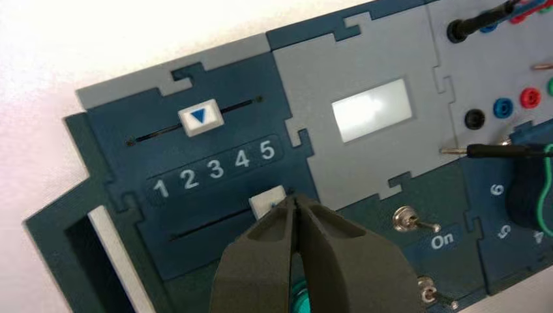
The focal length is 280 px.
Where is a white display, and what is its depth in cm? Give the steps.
Location: (372, 109)
Edge pixels: (366, 91), (380, 129)
Size in pixels = √((380 - 366)² + (129 - 91)²) = 40 px
True size ≈ 2.4 cm
Distance = focal length × true size / size in pixels = 280 × 2.4 / 40 = 16.8 cm
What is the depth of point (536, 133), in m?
0.193
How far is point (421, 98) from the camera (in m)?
0.173
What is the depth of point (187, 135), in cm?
14.8
